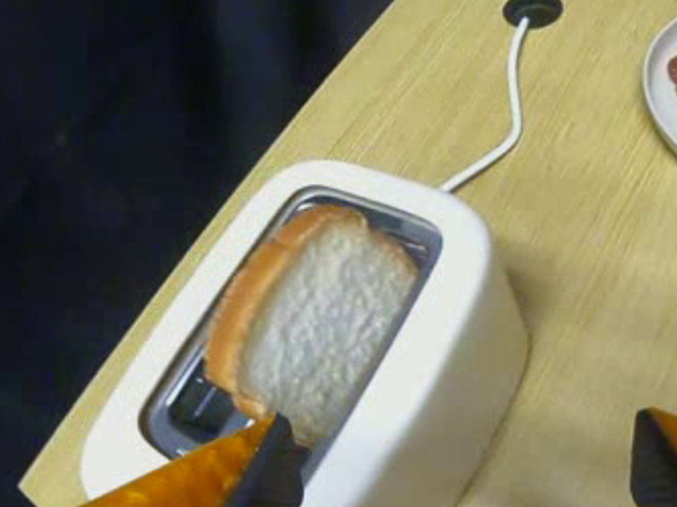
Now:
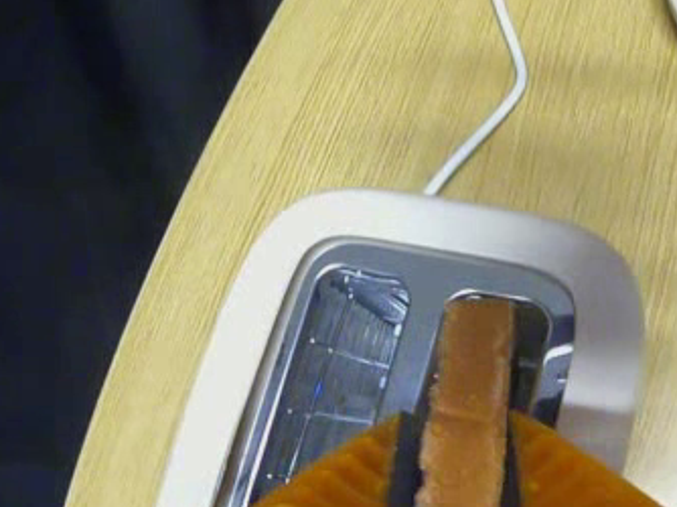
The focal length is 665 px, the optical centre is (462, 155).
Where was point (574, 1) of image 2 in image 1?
[575, 79]
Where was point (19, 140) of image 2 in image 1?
[110, 134]
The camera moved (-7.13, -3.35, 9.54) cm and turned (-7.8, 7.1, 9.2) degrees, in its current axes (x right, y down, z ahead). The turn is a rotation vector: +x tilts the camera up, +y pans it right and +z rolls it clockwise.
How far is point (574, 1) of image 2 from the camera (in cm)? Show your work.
Match in image 1: (575, 79)
Lens distortion: too large to triangulate
Estimated depth: about 45.3 cm
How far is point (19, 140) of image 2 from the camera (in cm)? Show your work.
Match in image 1: (110, 134)
Lens distortion: too large to triangulate
Estimated depth: about 62.9 cm
